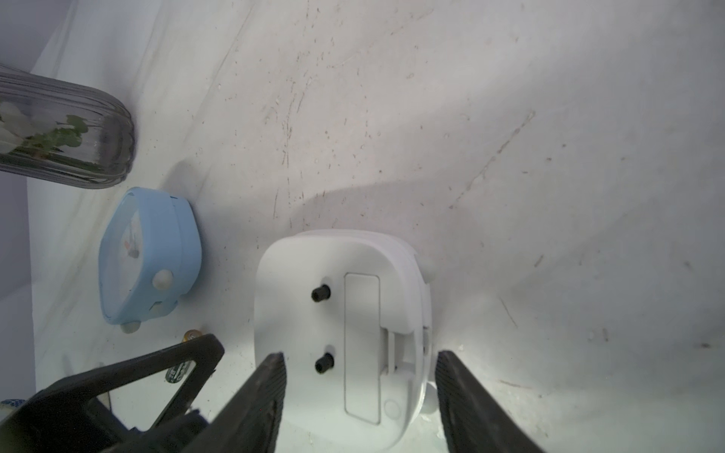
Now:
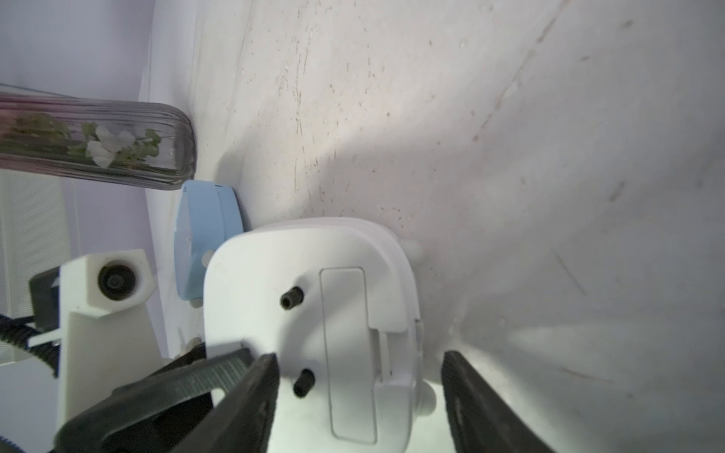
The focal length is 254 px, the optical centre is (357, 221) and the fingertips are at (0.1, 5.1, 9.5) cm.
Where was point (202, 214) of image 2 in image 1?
[155, 226]
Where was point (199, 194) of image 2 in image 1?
[151, 203]
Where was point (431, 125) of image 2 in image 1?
[416, 189]
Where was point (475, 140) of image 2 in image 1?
[450, 208]
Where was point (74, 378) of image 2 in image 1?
out of view
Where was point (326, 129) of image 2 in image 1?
[317, 168]
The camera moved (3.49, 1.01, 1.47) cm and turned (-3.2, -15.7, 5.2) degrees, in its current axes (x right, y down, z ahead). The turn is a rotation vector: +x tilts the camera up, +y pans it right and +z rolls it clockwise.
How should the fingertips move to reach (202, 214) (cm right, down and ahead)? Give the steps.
Same point in image 1: (155, 226)
Lens distortion: small
With the camera's turn undone = (155, 226) rotated by (3.2, 15.7, -5.2) degrees = (251, 225)
Parallax in x = 251 − 202 = 49 px
Pixels from centre = 251 − 357 = -106 px
Depth = (focal length × move right − pixels from centre × move ahead) ÷ parallax = (254 × 3.49 − (-106) × 1.47) ÷ 49 = (886.46 − (-155.82)) ÷ 49 = 1042.28 ÷ 49 = 21.3 cm
Right of the camera = (x − centre x) × depth ÷ focal length = (202 − 357) × 21.3 ÷ 254 = -13.0 cm
Down from the camera = (y − centre y) × depth ÷ focal length = (214 − 221) × 21.3 ÷ 254 = -0.6 cm
Offset = (right, down, depth) − fingertips = (-13.0, -0.6, 21.3) − (0.1, 5.1, 9.5) = (-13.1, -5.7, 11.8) cm
Between the fingers? no
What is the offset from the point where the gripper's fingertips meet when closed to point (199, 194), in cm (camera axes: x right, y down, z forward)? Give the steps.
Same point in image 1: (151, 203)
Lens distortion: small
With the camera's turn undone = (151, 203) rotated by (3.2, 15.7, -5.2) degrees = (246, 206)
Parallax in x = 246 − 199 = 47 px
Pixels from centre = 246 − 357 = -111 px
Depth = (focal length × move right − pixels from centre × move ahead) ÷ parallax = (254 × 3.49 − (-111) × 1.47) ÷ 47 = (886.46 − (-163.17)) ÷ 47 = 1049.63 ÷ 47 = 22.3 cm
Right of the camera ≈ -13.9 cm
Down from the camera ≈ -2.2 cm
Offset = (right, down, depth) − fingertips = (-13.9, -2.2, 22.3) − (0.1, 5.1, 9.5) = (-14.0, -7.3, 12.8) cm
Between the fingers? no
